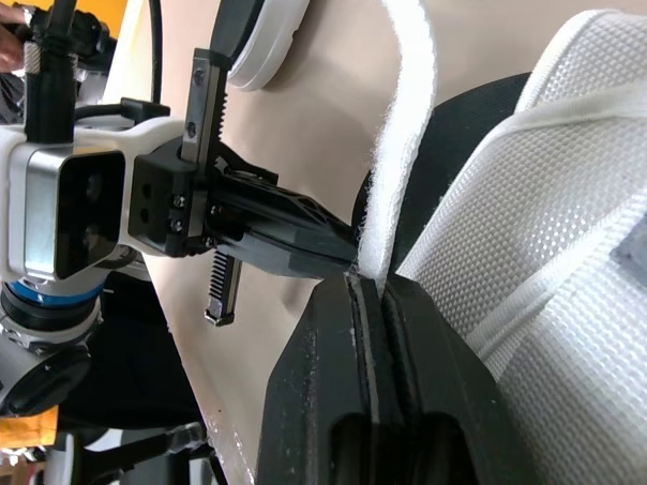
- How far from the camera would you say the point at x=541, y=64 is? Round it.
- approximately 10 cm
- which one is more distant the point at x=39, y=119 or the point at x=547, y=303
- the point at x=39, y=119
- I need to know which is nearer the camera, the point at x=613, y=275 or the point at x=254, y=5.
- the point at x=613, y=275
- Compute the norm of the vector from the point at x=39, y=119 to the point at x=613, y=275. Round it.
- approximately 15 cm
